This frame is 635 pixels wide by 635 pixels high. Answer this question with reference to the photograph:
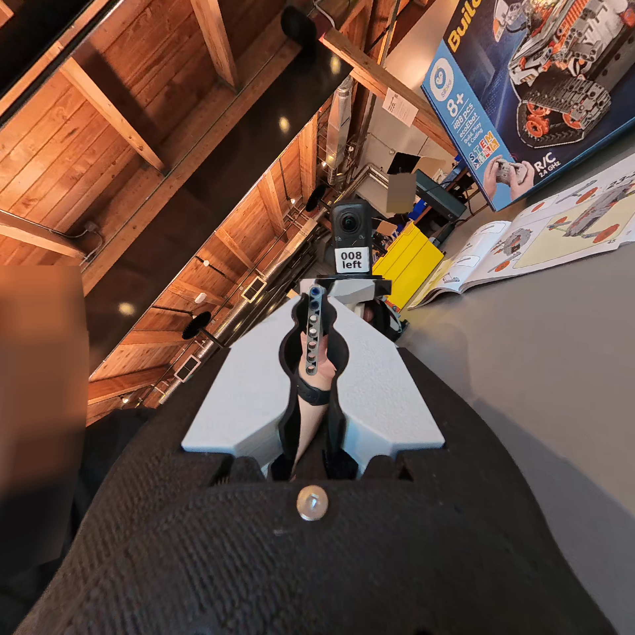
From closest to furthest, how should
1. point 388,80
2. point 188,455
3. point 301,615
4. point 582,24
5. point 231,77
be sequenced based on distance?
1. point 301,615
2. point 188,455
3. point 582,24
4. point 231,77
5. point 388,80

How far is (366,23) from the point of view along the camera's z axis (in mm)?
4002

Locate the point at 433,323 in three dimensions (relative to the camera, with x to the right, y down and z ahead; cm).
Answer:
(15.7, 0.9, 36.1)

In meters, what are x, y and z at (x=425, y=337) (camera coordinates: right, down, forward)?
(0.141, 0.026, 0.349)

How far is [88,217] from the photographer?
9.448 ft

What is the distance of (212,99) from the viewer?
303.7cm

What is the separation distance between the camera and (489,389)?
0.182 metres

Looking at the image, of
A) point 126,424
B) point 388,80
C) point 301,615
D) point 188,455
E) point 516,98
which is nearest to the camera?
point 301,615

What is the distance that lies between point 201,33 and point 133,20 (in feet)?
2.280

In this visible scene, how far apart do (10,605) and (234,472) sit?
13.77 inches

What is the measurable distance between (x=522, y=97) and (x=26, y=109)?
3.149 m

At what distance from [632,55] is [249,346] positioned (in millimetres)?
361

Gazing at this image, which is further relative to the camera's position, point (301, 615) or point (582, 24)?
point (582, 24)

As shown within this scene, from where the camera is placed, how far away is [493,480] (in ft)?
0.188

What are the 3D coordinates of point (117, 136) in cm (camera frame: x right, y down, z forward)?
(-193.0, -175.1, 257.6)

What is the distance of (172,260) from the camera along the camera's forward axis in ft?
9.783

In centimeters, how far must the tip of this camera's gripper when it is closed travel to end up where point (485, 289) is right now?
23.4

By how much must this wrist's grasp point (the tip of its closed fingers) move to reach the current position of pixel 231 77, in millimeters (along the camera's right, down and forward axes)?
(-923, -2556, 2696)

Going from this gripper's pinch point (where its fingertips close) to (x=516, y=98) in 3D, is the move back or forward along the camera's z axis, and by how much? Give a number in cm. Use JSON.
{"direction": "forward", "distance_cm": 13.7}

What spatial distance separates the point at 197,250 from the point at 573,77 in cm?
322.3

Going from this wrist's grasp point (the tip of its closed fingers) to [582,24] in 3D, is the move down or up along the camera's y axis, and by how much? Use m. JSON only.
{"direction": "up", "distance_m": 0.231}

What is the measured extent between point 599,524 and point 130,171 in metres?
3.914

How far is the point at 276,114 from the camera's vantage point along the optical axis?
119.87 inches

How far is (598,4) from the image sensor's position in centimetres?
21.0

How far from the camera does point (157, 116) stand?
2769mm

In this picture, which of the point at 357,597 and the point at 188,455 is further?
the point at 188,455

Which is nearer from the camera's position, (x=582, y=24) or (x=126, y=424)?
(x=582, y=24)
